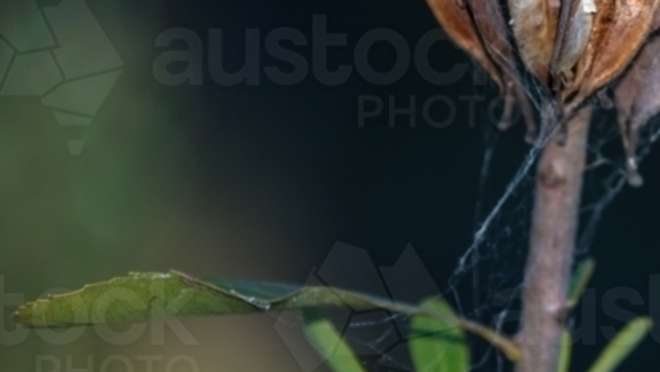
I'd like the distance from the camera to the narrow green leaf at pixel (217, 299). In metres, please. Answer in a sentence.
The scene depth at the narrow green leaf at pixel (217, 299) is 0.531 meters.

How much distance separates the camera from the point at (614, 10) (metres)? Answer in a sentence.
The range from the camera to the point at (614, 10) is 0.520 meters.

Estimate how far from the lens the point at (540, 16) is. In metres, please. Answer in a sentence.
The camera sees the point at (540, 16) at a depth of 0.526 meters.

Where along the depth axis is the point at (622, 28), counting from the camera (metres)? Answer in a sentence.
The depth of the point at (622, 28) is 0.520 meters.

